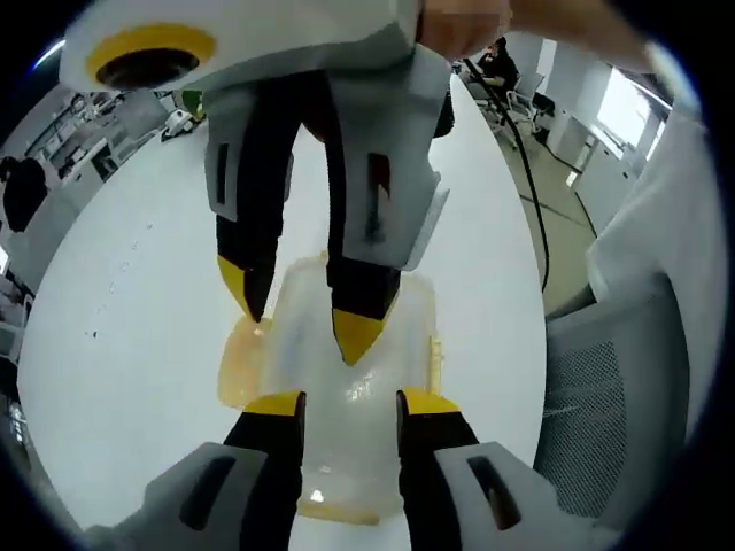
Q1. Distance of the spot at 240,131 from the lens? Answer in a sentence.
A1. The distance from the camera to the spot at 240,131 is 67mm.

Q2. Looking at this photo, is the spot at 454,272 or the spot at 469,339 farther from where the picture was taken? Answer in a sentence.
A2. Comparing the spot at 454,272 with the spot at 469,339, the object at greater depth is the spot at 454,272.

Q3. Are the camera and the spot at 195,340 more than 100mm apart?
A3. yep

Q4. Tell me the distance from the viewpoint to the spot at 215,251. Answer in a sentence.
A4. Seen from the camera, the spot at 215,251 lies at a depth of 268mm.

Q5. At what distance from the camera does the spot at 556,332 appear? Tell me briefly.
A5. The depth of the spot at 556,332 is 214mm.

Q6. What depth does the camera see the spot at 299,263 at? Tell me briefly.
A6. From the lens, the spot at 299,263 is about 260mm away.

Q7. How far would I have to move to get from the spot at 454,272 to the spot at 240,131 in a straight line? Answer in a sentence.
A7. The direct distance between the spot at 454,272 and the spot at 240,131 works out to 246mm.

